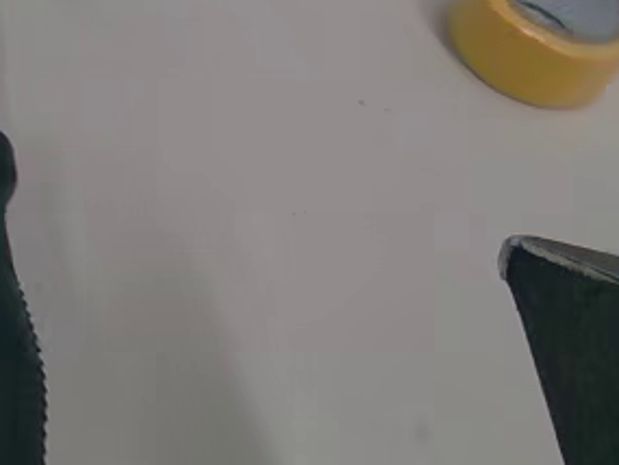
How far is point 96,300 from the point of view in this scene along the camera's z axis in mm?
160

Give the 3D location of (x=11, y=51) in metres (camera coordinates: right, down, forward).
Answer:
(-0.067, -0.041, 0.185)

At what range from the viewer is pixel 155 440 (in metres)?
0.149

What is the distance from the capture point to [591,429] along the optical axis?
89 millimetres

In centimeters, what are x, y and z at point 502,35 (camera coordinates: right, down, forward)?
(4.5, -4.7, 21.2)

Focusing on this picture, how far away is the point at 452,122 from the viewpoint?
21.5cm

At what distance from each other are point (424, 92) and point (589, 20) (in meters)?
0.046

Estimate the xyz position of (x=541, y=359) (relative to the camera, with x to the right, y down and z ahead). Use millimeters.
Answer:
(25, 14, 100)

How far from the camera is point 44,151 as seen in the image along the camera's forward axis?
174mm

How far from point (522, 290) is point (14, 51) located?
0.430ft

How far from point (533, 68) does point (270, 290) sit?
0.088 metres

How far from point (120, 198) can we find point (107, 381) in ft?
0.131

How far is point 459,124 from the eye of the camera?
215 mm

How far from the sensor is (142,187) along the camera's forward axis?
0.176 meters

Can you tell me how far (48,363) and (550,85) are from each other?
5.36 inches

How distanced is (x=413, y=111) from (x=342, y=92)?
0.018 metres

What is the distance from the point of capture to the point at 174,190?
178mm

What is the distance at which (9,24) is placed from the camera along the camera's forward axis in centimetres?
18.9
